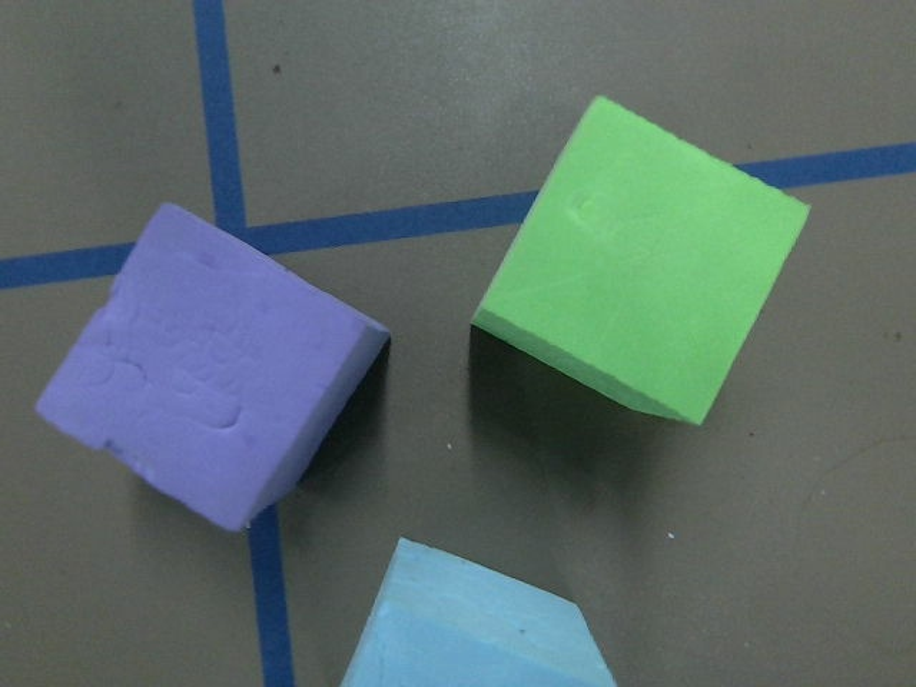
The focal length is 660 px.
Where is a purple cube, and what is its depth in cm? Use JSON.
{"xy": [215, 371], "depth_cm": 15.9}
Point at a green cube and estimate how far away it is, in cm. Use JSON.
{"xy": [634, 279], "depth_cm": 15.8}
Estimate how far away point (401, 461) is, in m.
0.216
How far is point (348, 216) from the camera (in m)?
0.219
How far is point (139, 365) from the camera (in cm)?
15.9
